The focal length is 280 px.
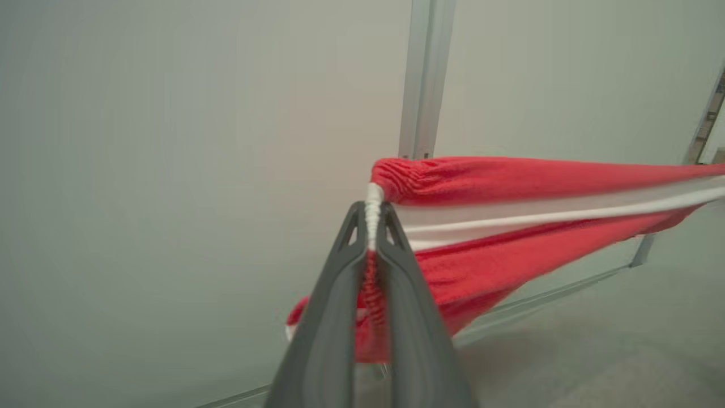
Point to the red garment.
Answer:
[510,187]

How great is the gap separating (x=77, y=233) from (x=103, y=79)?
0.510 feet

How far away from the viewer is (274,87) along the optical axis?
300mm

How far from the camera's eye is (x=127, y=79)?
0.797 feet

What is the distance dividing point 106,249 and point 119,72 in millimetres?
185

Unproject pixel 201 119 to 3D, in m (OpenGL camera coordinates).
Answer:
(-0.161, 0.078, -0.274)

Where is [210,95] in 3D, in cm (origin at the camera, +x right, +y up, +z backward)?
(-15.2, 10.2, -27.3)

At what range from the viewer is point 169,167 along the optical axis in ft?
0.912

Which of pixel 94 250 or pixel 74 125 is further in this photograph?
pixel 94 250

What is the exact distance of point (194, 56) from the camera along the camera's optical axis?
0.264m

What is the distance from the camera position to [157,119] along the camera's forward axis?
25.7 centimetres

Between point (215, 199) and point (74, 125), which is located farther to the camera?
point (215, 199)

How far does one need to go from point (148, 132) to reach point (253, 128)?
9.7 cm

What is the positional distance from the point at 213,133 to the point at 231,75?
0.203ft

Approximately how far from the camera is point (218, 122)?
0.928ft

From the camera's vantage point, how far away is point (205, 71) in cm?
26.8

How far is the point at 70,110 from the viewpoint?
0.228 metres
